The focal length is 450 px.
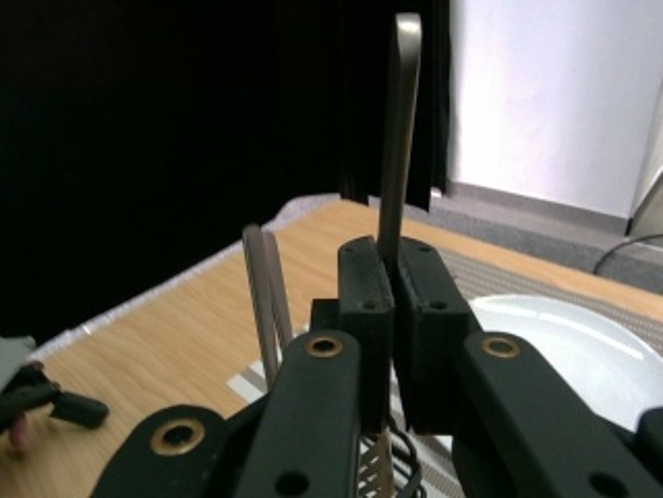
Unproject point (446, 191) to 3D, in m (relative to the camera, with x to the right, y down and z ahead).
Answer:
(0.520, -0.256, 2.013)

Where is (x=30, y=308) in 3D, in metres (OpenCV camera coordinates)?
(-0.746, 0.147, 1.133)

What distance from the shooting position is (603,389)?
1.123ft

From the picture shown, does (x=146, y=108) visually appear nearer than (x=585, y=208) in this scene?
Yes

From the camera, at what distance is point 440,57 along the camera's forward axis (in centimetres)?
159.1

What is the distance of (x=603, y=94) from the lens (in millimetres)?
1430

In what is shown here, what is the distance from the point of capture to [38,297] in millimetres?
1137

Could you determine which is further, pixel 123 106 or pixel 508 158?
pixel 508 158

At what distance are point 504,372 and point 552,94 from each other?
1.74 m

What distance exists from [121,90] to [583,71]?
4.582 feet

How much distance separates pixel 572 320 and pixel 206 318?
36.5cm

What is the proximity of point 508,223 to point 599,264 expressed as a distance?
0.40 meters

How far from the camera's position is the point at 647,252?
4.924 ft

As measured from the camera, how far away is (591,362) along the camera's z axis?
36.5 centimetres

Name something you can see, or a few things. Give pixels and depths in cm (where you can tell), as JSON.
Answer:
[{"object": "flat metal utensil handle", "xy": [400, 133]}, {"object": "wire caddy", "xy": [405, 457]}, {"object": "white plate", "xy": [579, 351], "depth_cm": 37.6}]

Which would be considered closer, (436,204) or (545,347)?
(545,347)

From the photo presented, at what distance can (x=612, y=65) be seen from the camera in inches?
54.35

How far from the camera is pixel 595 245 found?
160.0 cm
